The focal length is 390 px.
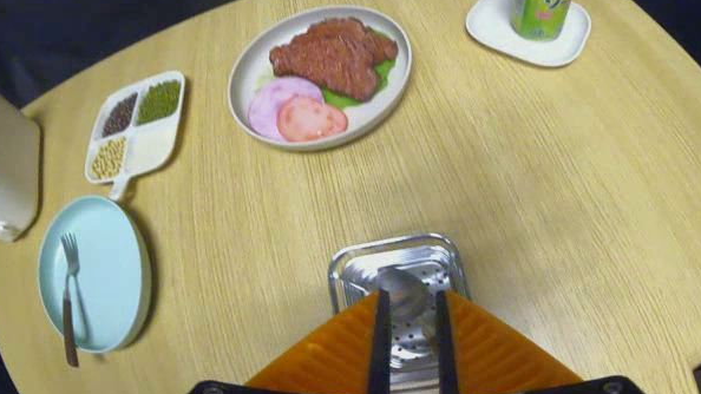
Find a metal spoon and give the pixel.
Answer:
(403, 291)

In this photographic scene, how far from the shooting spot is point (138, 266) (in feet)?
1.07

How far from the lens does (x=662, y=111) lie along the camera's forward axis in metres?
0.29

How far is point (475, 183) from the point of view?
1.030ft

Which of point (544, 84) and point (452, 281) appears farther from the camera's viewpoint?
point (544, 84)

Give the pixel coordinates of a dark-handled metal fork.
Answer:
(66, 309)

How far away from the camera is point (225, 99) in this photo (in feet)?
1.41

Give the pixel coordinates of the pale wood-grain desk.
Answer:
(591, 173)

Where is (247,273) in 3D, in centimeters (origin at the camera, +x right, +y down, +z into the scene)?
(-9.3, 7.9, 33.3)

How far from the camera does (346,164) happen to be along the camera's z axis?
35.1 cm

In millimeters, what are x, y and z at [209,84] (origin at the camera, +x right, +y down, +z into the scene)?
(-185, -156, 452)

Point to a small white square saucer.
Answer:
(499, 26)

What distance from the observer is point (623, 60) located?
1.057 feet

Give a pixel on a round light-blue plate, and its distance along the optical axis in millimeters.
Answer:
[112,273], 361 millimeters

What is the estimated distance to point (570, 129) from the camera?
1.018 ft

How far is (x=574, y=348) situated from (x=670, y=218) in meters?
0.15

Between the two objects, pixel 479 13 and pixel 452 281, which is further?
pixel 479 13

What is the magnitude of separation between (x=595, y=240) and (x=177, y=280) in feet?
1.23

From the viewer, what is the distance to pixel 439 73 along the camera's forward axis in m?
0.37

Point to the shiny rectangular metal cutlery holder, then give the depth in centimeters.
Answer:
[355,264], 29.3 centimeters

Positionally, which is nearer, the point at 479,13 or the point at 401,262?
the point at 401,262

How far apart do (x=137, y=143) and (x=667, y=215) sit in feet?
1.85

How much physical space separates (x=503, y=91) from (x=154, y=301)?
426mm
